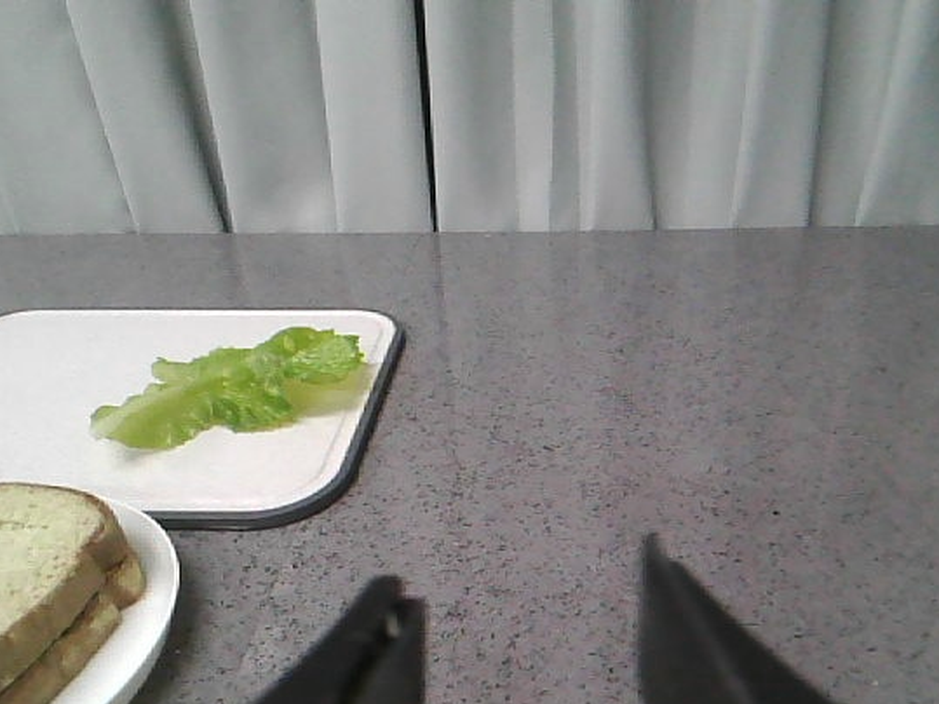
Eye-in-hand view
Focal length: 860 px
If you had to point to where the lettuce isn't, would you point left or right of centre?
right

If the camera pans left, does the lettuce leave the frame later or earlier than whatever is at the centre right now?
later

